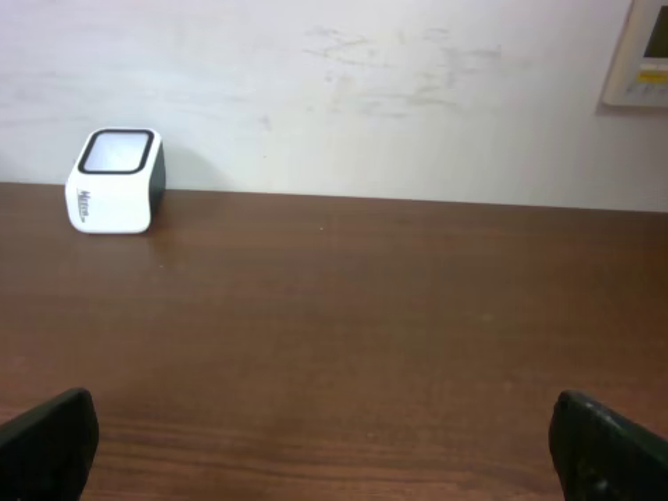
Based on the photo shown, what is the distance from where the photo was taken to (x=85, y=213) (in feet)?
1.610

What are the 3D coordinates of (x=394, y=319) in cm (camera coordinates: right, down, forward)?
(5.3, 6.1, 40.2)

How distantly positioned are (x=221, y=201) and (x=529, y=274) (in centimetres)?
38.9

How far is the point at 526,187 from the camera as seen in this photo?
2.096 ft

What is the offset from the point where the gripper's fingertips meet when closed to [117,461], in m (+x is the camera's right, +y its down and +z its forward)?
(-0.126, 0.092, 0.169)

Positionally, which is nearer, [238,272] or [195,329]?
[195,329]

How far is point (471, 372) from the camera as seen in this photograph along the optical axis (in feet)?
1.149

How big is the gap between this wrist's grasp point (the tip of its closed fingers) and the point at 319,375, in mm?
249

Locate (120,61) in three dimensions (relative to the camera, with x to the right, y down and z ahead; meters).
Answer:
(-0.267, -0.236, 0.551)

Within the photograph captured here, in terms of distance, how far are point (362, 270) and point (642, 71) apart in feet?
1.429

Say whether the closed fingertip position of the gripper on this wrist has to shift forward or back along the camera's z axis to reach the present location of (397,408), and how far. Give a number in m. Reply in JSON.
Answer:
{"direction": "forward", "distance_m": 0.219}

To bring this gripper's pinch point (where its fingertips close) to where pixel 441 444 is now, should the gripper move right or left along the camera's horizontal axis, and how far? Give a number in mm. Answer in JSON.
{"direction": "right", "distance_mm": 72}

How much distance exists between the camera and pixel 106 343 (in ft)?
1.153

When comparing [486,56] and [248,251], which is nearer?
[248,251]

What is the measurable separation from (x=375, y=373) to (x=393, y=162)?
1.160 feet

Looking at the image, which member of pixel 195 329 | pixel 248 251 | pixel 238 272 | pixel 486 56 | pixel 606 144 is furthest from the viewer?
pixel 606 144

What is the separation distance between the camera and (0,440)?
0.069 meters

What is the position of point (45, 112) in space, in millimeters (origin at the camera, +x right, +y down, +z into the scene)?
(-382, -184, 580)

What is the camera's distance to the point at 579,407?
8.7 cm

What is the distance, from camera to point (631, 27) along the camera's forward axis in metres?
0.538

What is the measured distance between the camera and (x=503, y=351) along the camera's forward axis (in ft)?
1.228

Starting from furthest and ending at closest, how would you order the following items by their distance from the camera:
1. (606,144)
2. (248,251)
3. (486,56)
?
(606,144)
(486,56)
(248,251)

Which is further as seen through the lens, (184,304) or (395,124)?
(395,124)

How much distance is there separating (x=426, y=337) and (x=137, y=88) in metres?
0.471

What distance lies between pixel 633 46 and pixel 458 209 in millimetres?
278

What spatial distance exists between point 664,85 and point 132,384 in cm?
68.1

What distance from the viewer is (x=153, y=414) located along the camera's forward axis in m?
0.296
